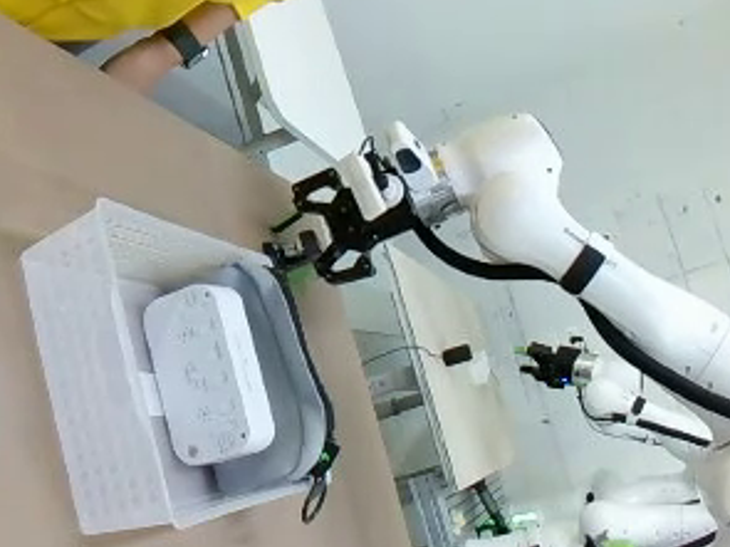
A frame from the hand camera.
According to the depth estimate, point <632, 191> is 359.4 cm from the camera.
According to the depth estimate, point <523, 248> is 99.0 cm from the camera.
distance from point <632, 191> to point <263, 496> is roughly 321.1 cm
